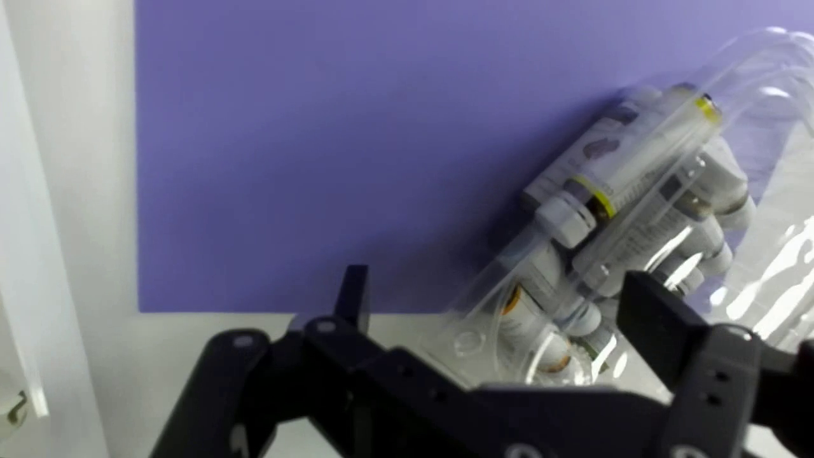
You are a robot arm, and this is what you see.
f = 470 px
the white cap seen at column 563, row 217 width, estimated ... 2.1 cm.
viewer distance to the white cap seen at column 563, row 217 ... 18.6 cm.
